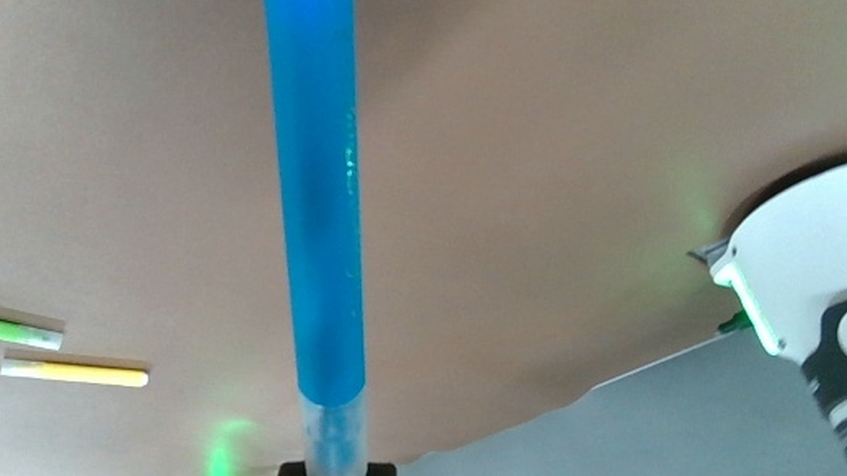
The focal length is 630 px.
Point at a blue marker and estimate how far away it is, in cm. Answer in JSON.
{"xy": [310, 152], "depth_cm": 9.9}
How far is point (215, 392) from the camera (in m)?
0.706
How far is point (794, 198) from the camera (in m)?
0.431
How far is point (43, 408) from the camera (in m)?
0.711
